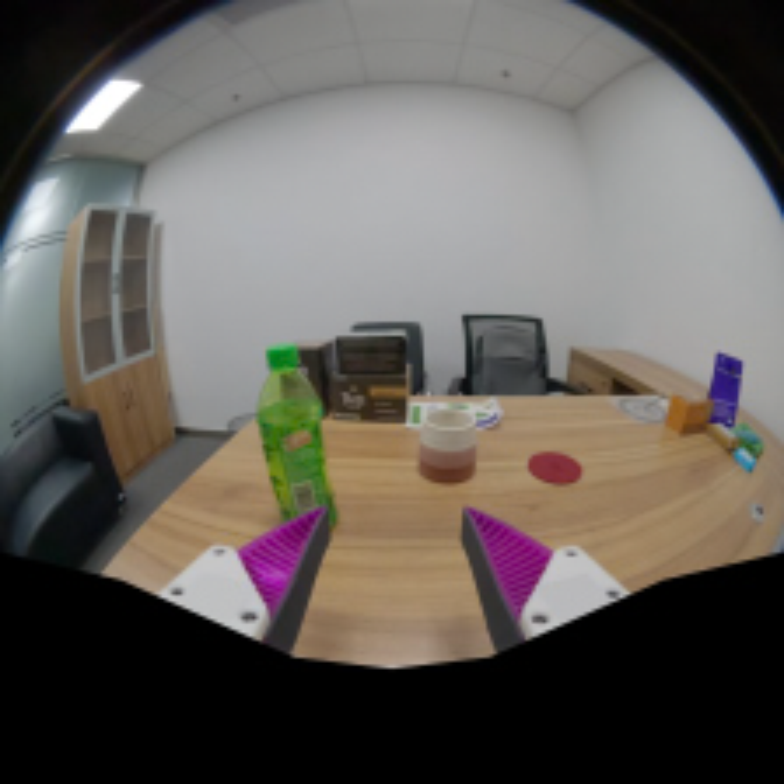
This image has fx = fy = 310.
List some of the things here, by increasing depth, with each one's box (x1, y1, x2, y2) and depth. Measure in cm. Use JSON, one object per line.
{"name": "green plastic bottle", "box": [256, 343, 340, 528], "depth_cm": 25.8}
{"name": "white and brown cup", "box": [420, 410, 476, 483], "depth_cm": 37.6}
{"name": "red round coaster", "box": [528, 452, 581, 483], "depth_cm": 40.6}
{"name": "dark brown box", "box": [294, 340, 332, 413], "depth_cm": 57.3}
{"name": "dark brown box", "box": [329, 371, 410, 424], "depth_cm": 58.1}
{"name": "wooden cabinet", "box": [567, 346, 654, 396], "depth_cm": 113.3}
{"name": "wooden sideboard", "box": [567, 346, 707, 396], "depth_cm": 113.3}
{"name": "black mesh office chair", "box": [448, 315, 578, 396], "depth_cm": 127.6}
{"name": "black mesh office chair", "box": [350, 322, 427, 396], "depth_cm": 151.4}

